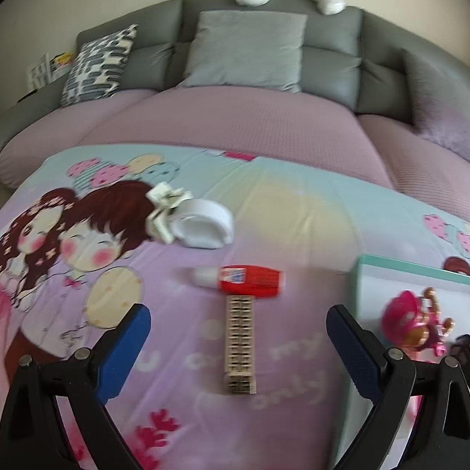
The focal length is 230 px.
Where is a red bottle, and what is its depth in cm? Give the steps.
Location: (261, 282)
Edge pixels: (193, 274), (283, 284)
Apparent span = √((283 − 193)² + (284 − 274)²) = 91 px
Actual span ≈ 7.7 cm
Depth = focal length × actual span ÷ apparent span = 230 × 7.7 ÷ 91 = 19.5 cm
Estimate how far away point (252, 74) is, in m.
0.569
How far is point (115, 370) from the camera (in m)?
0.068
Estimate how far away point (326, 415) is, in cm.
12.8
